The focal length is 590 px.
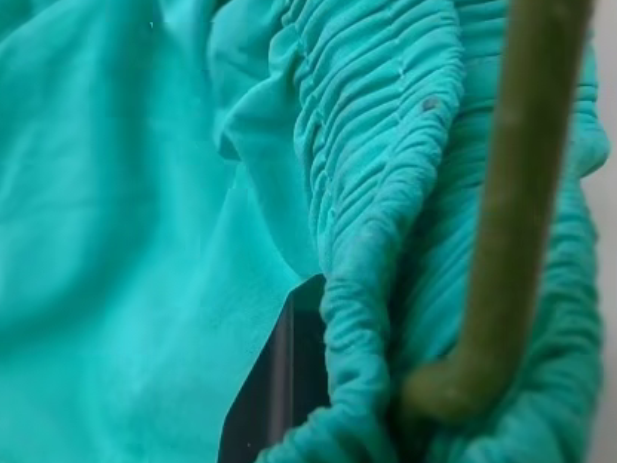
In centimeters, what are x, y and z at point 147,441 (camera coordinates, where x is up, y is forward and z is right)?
(-4.2, 11.5, -3.2)

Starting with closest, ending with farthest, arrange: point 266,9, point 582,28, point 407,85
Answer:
point 582,28
point 407,85
point 266,9

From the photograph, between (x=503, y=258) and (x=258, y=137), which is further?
(x=258, y=137)

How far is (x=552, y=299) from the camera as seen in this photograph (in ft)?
0.221

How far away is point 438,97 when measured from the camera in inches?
2.69

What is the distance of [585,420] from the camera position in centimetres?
6.2

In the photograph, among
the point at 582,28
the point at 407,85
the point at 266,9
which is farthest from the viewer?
the point at 266,9

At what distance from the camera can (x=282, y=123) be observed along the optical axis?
0.340ft

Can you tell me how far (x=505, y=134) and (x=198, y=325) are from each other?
0.074m

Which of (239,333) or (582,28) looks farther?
(239,333)

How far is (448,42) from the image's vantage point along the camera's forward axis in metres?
0.072

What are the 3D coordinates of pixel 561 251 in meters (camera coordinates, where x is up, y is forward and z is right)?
(-0.002, 0.069, 0.030)

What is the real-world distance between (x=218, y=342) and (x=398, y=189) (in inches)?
2.31

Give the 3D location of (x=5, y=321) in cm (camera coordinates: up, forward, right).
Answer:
(-2.2, 13.7, -7.2)

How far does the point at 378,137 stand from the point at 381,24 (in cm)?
1.8

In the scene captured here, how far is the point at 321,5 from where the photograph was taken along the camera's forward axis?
9.1 centimetres

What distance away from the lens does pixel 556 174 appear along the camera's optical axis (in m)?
0.060

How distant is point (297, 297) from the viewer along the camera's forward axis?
0.068 meters

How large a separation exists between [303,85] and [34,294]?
8.4 cm

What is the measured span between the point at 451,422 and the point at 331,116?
4.5 centimetres

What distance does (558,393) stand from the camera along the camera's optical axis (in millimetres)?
62

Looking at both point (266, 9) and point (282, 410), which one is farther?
point (266, 9)

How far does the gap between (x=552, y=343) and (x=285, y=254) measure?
5.2 cm
